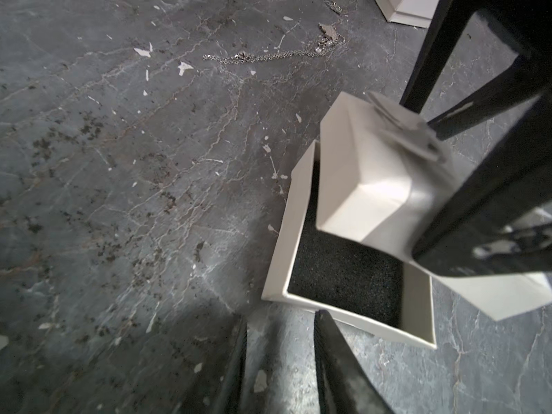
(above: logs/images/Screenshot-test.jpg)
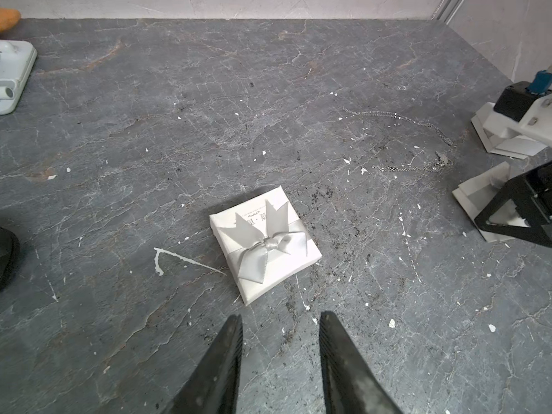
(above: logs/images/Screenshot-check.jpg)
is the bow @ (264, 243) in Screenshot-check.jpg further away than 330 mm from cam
No.
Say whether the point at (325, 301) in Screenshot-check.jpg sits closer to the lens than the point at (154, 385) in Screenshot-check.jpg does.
No.
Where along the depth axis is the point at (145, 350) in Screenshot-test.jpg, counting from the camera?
About 95 mm.
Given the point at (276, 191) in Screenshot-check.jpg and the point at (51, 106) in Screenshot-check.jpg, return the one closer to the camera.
The point at (276, 191) in Screenshot-check.jpg.
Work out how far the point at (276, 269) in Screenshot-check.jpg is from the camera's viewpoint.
About 187 mm.
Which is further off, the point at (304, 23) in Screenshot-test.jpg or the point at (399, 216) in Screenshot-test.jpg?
The point at (304, 23) in Screenshot-test.jpg.
